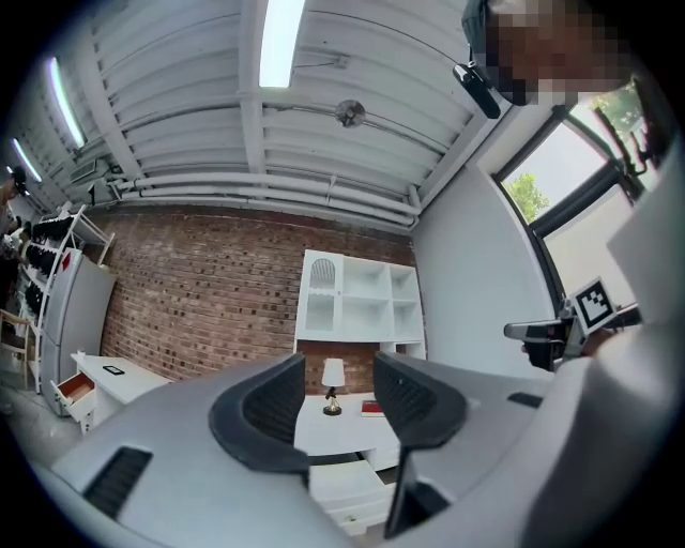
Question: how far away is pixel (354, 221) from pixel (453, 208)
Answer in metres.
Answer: 1.13 metres

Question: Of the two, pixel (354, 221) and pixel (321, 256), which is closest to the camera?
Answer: Pixel (321, 256)

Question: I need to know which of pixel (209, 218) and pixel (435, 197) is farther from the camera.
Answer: Pixel (435, 197)

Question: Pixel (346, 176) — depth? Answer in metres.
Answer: 1.74 metres

